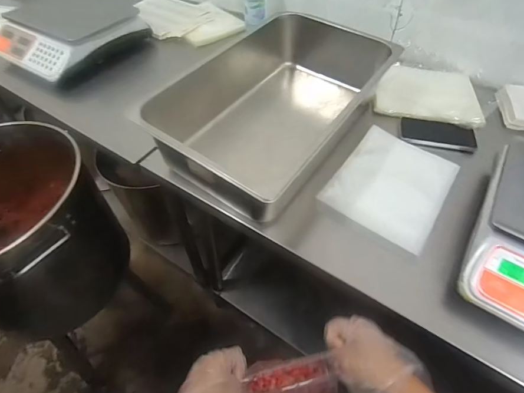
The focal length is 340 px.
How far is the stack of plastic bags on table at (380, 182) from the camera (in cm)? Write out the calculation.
Opposite edges: (340, 166), (438, 215)
Actual span ≈ 22.0 cm
Span in pixels = √((438 − 340)² + (215 − 166)²) = 110 px
Depth = focal length × actual span / span in pixels = 340 × 22.0 / 110 = 68.0 cm
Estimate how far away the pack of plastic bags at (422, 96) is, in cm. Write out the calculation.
Opposite edges: (373, 99), (484, 116)
Actual span ≈ 28.9 cm
Span in pixels = √((484 − 373)² + (116 − 99)²) = 112 px
Depth = focal length × actual span / span in pixels = 340 × 28.9 / 112 = 87.7 cm
